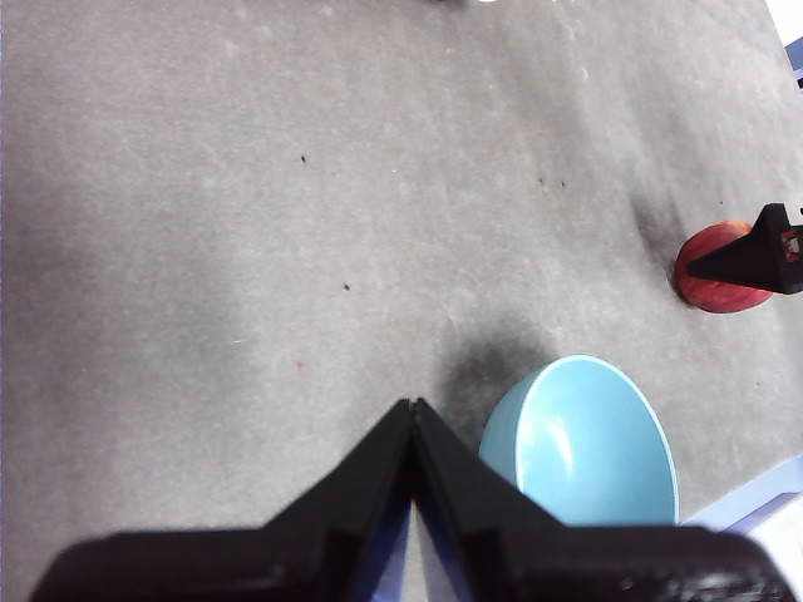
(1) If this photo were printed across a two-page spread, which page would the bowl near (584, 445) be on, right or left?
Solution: right
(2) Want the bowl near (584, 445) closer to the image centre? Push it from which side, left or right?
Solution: right
